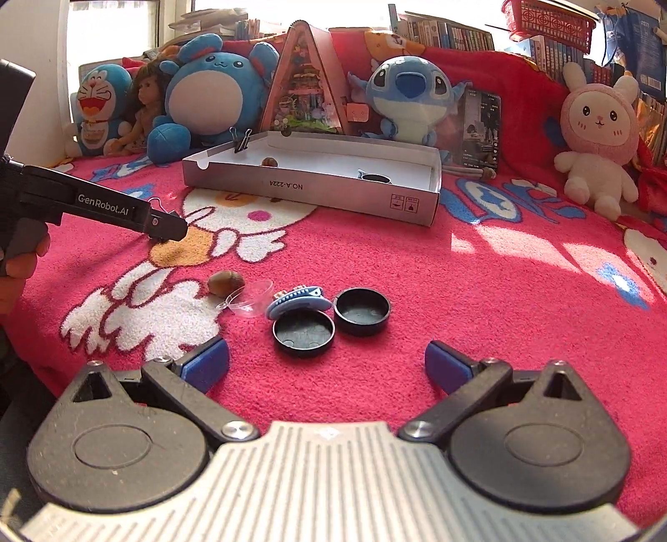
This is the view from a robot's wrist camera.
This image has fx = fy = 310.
Prompt: The spot at (291, 234) — depth (centimeters)?
Response: 26.3 cm

Prompt: What's the camera's distance to the spot at (383, 82) (centimeters)?
Response: 43.3 cm

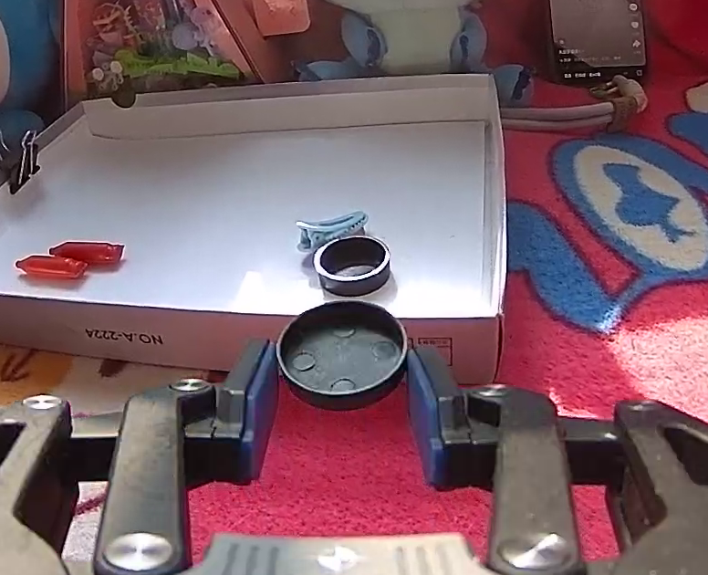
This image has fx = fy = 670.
Prompt: The spot at (596, 275) — depth (centimeters)?
Response: 29.5 cm

Prompt: What's the camera's distance to the spot at (347, 97) (centimeters)?
Response: 42.7 cm

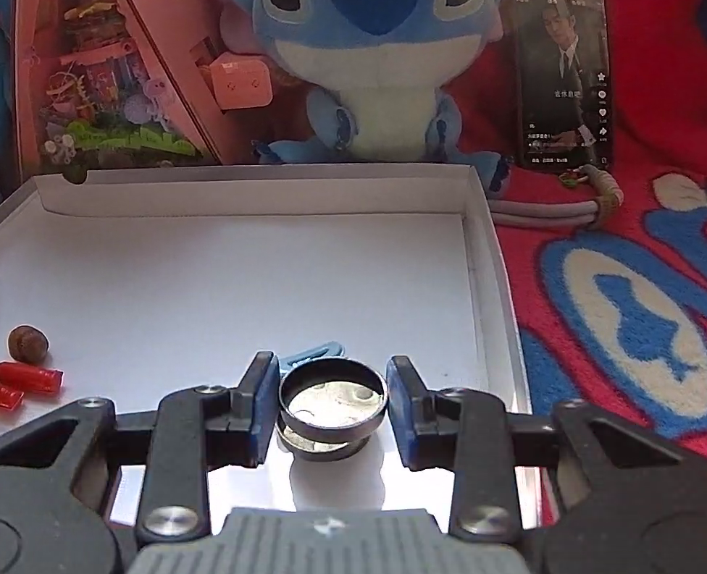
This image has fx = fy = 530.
Prompt: The spot at (416, 280) — depth (centimeters)?
Response: 27.3 cm

Prompt: What's the camera's distance to the spot at (99, 152) (centimeters)?
Response: 33.4 cm

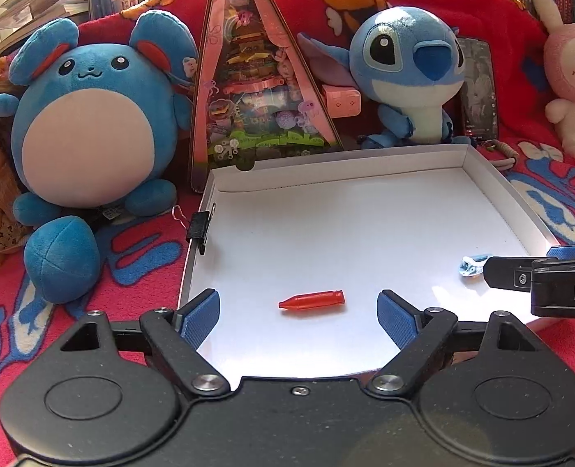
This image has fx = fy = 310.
Prompt: The spot at (114, 156) — depth (centimeters)?
Response: 25.4 cm

Prompt: What's the camera's distance to the spot at (301, 257) (centimeters)?
Response: 25.1 cm

